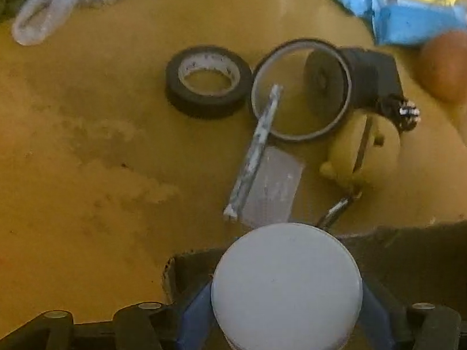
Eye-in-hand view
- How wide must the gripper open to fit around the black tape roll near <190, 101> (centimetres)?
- 7.1 centimetres
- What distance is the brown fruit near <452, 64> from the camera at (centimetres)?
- 39.0 centimetres
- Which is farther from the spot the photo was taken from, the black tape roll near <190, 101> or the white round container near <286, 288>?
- The black tape roll
